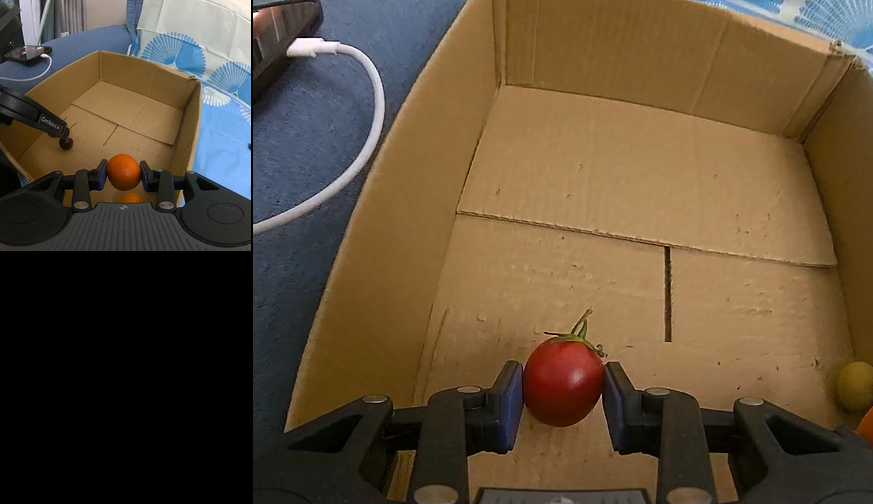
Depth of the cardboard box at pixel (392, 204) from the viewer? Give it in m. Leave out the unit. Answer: 0.164
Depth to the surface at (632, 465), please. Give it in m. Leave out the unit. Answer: 0.195
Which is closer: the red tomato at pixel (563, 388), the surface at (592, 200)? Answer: red tomato at pixel (563, 388)
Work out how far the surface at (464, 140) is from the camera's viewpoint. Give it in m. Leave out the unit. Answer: 0.255
